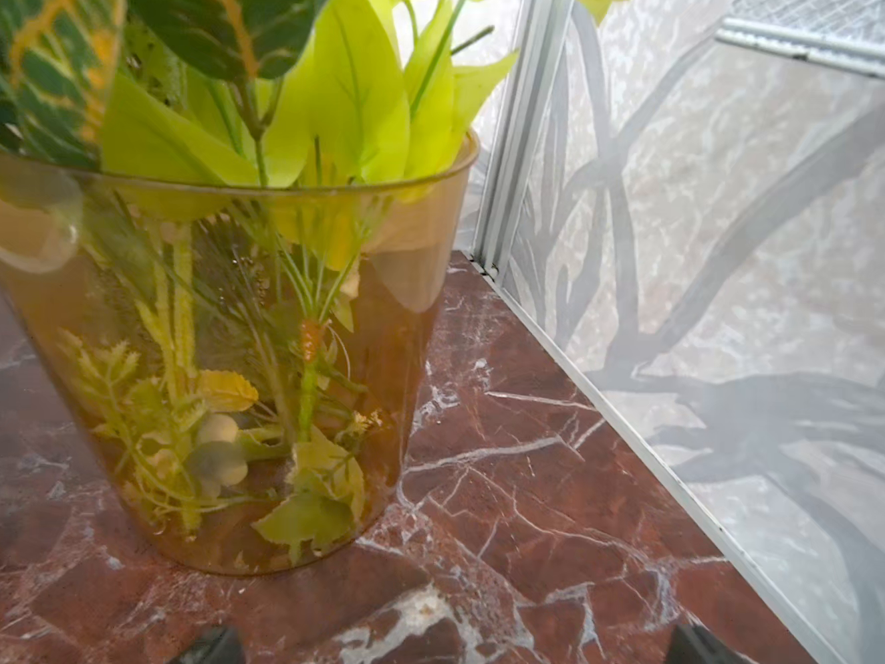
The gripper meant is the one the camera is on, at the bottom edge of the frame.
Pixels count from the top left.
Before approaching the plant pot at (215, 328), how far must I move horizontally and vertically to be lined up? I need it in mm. Left by 66 mm, up by 46 mm
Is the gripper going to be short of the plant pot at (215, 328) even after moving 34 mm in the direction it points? Yes
